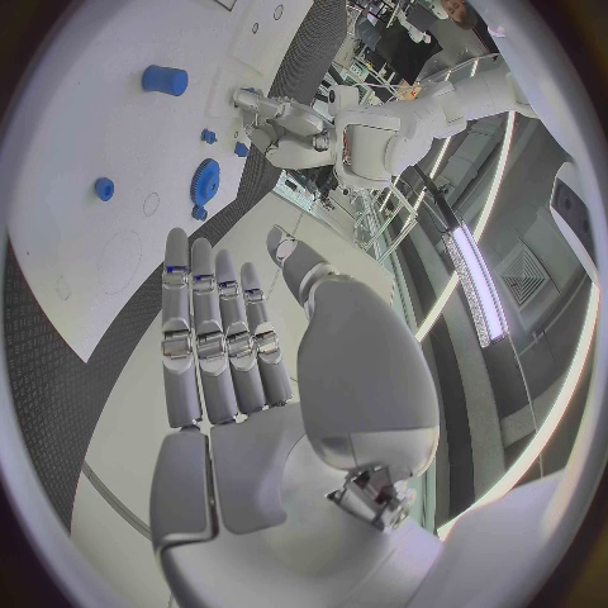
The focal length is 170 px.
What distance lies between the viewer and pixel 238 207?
462 millimetres

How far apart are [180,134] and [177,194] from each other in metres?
0.071

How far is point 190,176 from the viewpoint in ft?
0.630

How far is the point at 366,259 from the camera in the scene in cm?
148.1

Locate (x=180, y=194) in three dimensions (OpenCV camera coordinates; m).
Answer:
(-0.166, -0.125, 0.190)

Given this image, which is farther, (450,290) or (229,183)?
(450,290)

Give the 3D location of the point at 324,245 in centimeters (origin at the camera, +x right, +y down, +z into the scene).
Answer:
(23.3, -41.0, 143.8)

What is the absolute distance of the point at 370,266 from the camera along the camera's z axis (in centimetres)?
149.3

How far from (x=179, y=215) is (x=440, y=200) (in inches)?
34.77

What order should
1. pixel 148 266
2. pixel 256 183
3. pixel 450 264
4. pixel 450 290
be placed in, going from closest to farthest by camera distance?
1. pixel 148 266
2. pixel 256 183
3. pixel 450 290
4. pixel 450 264

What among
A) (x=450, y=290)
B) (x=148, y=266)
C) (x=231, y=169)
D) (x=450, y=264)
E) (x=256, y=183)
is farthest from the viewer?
(x=450, y=264)

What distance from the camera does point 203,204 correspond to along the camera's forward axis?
0.790ft

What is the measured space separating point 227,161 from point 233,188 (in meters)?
0.093

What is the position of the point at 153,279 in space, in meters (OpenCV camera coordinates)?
(-0.235, -0.033, 0.221)

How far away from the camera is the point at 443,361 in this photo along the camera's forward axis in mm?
1749

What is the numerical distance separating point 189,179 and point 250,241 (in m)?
1.172

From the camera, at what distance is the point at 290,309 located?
1.342 metres

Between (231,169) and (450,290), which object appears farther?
(450,290)

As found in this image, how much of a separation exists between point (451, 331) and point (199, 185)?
9.037 feet

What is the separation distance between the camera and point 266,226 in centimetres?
134.2

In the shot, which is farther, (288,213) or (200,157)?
(288,213)

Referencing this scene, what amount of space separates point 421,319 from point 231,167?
2.529 meters

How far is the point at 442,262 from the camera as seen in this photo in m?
1.925
